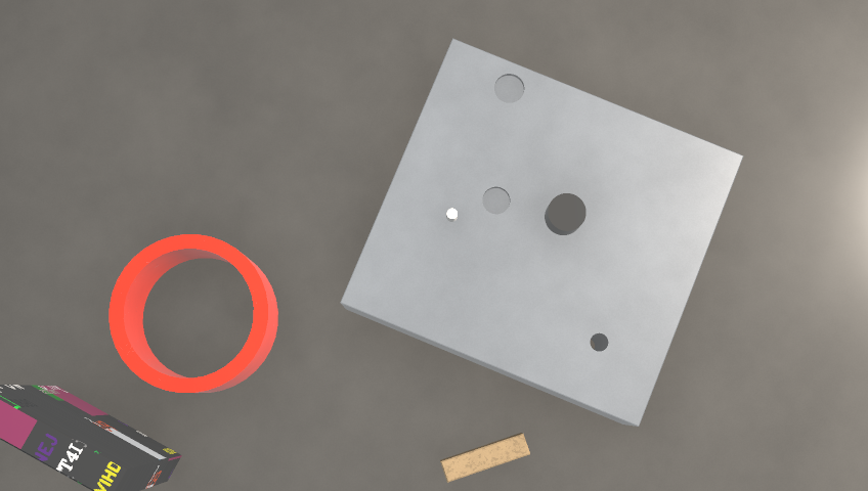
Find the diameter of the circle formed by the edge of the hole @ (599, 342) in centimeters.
1.1 centimeters

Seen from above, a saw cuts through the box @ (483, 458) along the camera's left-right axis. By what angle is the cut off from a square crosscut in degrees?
67°

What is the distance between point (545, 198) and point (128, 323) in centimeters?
25.7 centimeters

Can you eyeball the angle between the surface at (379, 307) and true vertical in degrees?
90°

